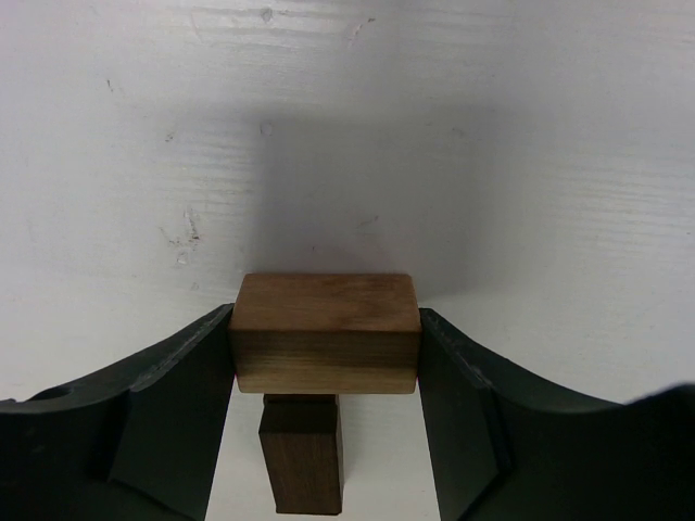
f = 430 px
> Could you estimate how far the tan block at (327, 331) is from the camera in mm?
Somewhere near 128 millimeters.
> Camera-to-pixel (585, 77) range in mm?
113 millimeters or so.
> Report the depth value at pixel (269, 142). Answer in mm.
It's 127 millimeters away.
